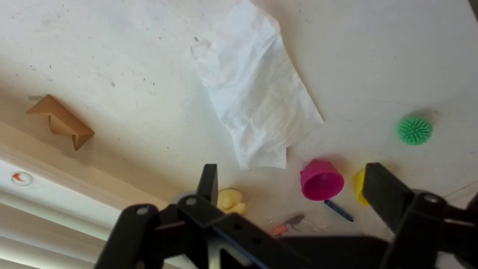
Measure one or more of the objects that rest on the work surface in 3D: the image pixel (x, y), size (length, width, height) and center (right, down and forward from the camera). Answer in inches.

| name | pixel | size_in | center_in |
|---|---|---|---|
| green spiky ball | [412, 130] | [1.4, 1.3, 1.1] | [8.8, -0.3, 13.8] |
| pink plastic cup | [320, 180] | [2.5, 2.3, 1.2] | [4.6, 2.5, 15.4] |

